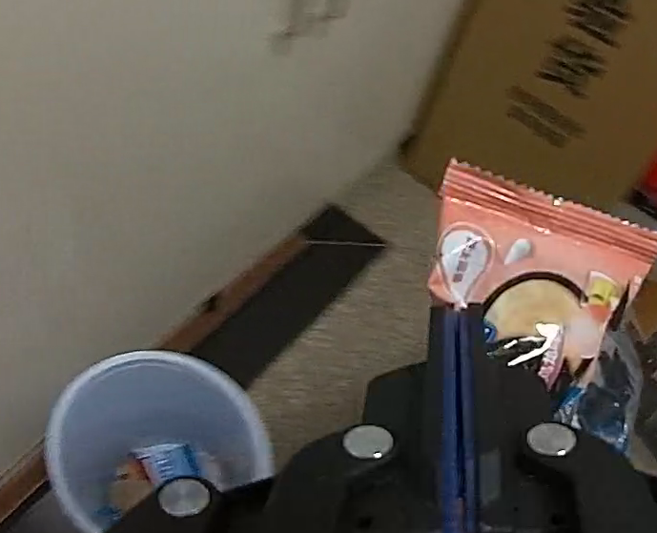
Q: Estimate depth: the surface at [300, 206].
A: 105.2 cm
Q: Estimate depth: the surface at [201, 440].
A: 78.5 cm
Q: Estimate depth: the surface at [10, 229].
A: 48.2 cm
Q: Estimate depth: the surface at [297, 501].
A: 7.3 cm
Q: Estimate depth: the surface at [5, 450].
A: 68.3 cm
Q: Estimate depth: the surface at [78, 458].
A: 65.0 cm
